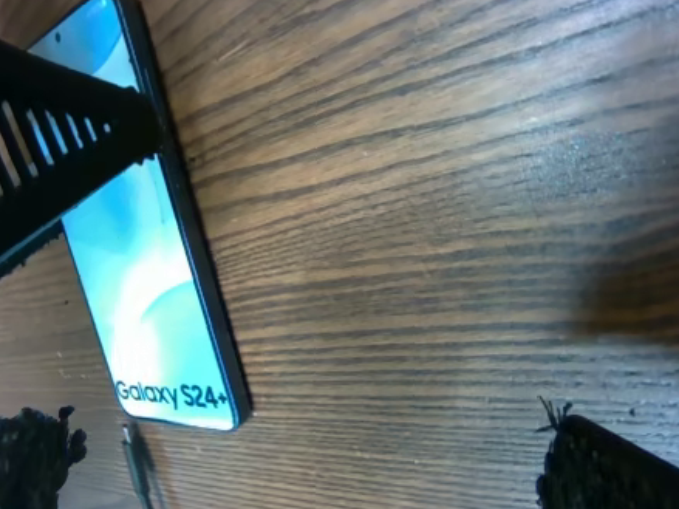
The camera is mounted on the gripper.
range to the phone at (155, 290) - 18.3 centimeters
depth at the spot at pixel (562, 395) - 12.4 centimeters
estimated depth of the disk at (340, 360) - not in frame
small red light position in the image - not in the image
